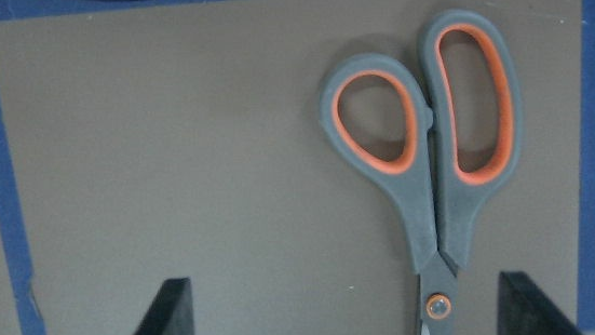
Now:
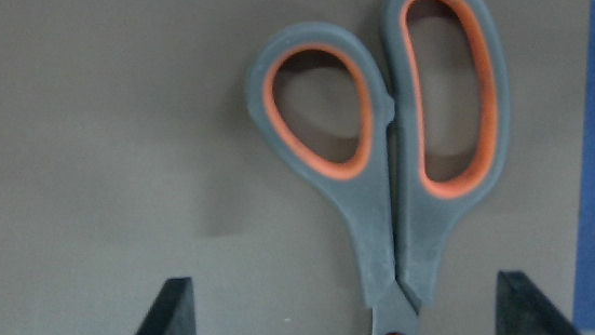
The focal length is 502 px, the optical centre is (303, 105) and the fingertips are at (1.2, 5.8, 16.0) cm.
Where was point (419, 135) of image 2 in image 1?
[453, 137]
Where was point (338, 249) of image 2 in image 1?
[390, 229]
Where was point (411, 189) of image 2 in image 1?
[448, 179]
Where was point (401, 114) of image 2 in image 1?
[437, 120]
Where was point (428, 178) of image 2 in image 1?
[460, 170]
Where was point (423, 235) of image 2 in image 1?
[458, 214]
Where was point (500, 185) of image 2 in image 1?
[516, 172]
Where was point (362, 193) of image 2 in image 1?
[409, 184]
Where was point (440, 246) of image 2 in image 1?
[471, 222]
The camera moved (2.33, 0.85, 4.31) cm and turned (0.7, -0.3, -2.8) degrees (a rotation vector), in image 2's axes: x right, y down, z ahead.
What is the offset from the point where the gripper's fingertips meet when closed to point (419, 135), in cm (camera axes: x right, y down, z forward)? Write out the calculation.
Same point in image 1: (453, 137)
Lens distortion: small
With the camera's turn undone = (453, 137) rotated by (-0.7, 0.3, 2.8) degrees = (454, 151)
Disparity in x = 454 - 419 = 35 px
Pixels from centre = 454 - 303 = 151 px
Depth = (focal length * move right - pixels from centre * move ahead) / disparity = (502 * 2.33 - 151 * 4.31) / 35 = (1169.66 - 650.81) / 35 = 518.85 / 35 = 14.8 cm
Right of the camera = (x - centre x) * depth / focal length = (419 - 303) * 14.8 / 502 = 3.4 cm
Down from the camera = (y - centre y) * depth / focal length = (135 - 105) * 14.8 / 502 = 0.9 cm
Offset = (right, down, depth) - fingertips = (3.4, 0.9, 14.8) - (1.2, 5.8, 16.0) = (2.2, -4.9, -1.2) cm
Is that point where the fingertips would close? no
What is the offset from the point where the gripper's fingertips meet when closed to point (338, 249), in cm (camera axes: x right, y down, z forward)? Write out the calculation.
Same point in image 1: (390, 229)
Lens distortion: small
With the camera's turn undone = (390, 229) rotated by (-0.7, 0.3, 2.8) degrees = (387, 240)
Disparity in x = 387 - 338 = 49 px
Pixels from centre = 387 - 303 = 84 px
Depth = (focal length * move right - pixels from centre * move ahead) / disparity = (502 * 2.33 - 84 * 4.31) / 49 = (1169.66 - 362.04) / 49 = 807.62 / 49 = 16.5 cm
Right of the camera = (x - centre x) * depth / focal length = (338 - 303) * 16.5 / 502 = 1.2 cm
Down from the camera = (y - centre y) * depth / focal length = (249 - 105) * 16.5 / 502 = 4.7 cm
Offset = (right, down, depth) - fingertips = (1.2, 4.7, 16.5) - (1.2, 5.8, 16.0) = (0.0, -1.1, 0.5) cm
Is that point where the fingertips would close? maybe
